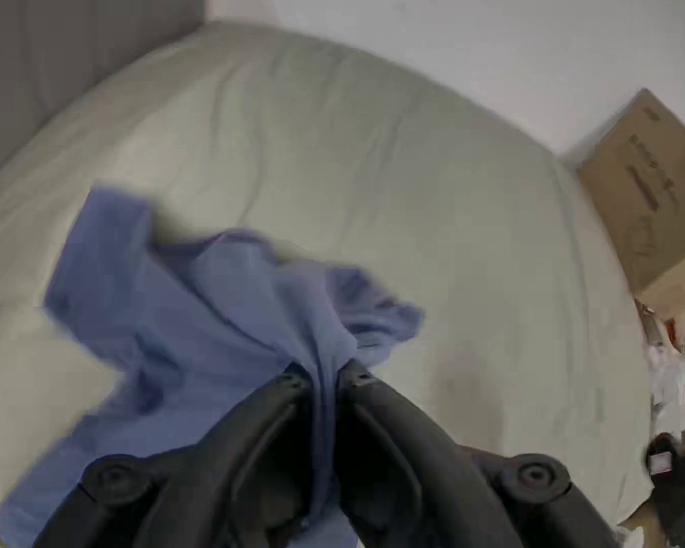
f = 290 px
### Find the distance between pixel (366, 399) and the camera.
8.0 centimeters, roughly.

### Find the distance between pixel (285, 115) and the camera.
41.7 centimeters, roughly.

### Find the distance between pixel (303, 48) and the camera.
59.7 centimeters, roughly.

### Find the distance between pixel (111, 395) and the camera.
18.0 centimeters, roughly.

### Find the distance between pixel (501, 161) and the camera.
58.4 centimeters, roughly.

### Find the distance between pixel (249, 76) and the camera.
45.5 centimeters, roughly.

